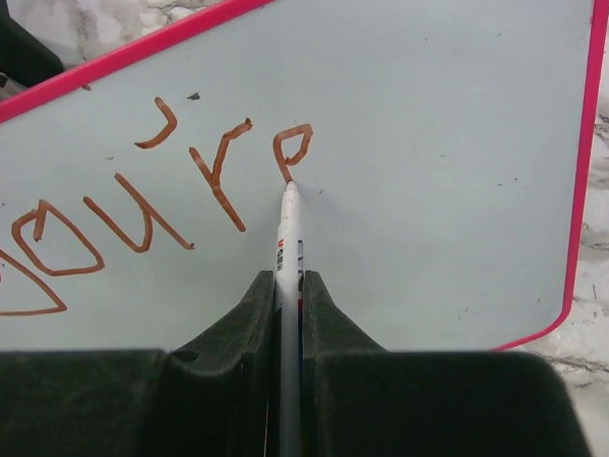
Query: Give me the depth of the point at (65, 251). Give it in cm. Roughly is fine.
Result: Somewhere near 18 cm.
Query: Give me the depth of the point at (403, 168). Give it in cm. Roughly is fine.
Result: Somewhere near 18 cm.
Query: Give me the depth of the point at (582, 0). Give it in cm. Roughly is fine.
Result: Somewhere near 15 cm.
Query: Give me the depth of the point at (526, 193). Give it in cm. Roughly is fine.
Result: Somewhere near 20 cm.
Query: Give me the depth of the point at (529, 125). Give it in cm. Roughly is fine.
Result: Somewhere near 18 cm.
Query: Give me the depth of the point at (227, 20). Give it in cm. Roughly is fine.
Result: Somewhere near 13 cm.
